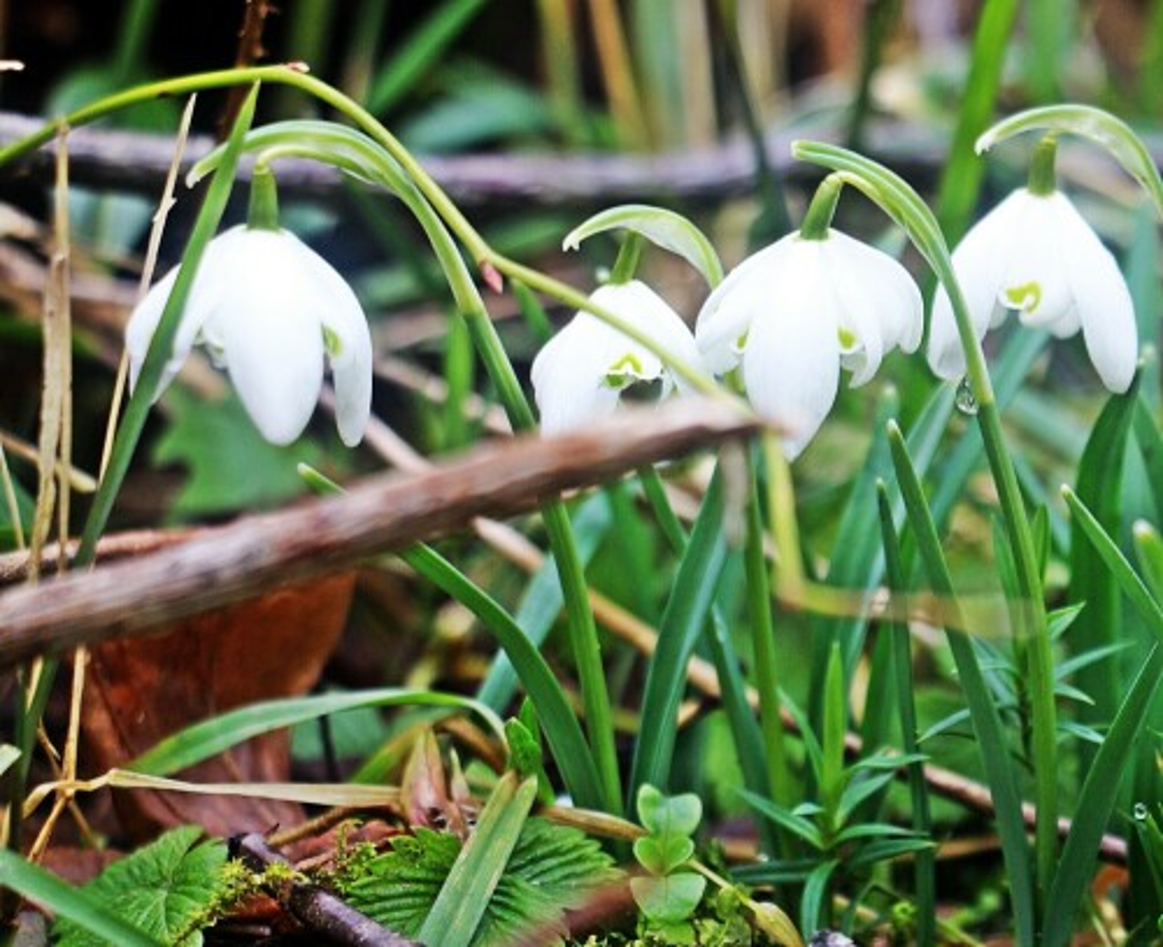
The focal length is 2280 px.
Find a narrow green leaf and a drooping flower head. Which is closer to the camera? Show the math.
Narrow green leaf: at (284, 715), depth ≈ 27.3 cm
Drooping flower head: at (808, 322), depth ≈ 24.7 cm
Compare the depths: 24.7 < 27.3
Closer to the camera: drooping flower head
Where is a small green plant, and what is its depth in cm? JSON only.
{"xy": [836, 813], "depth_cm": 27.4}
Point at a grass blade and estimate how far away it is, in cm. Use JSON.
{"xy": [1089, 559], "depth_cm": 29.0}
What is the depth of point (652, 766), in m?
0.277
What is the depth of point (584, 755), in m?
0.274
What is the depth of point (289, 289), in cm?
24.3
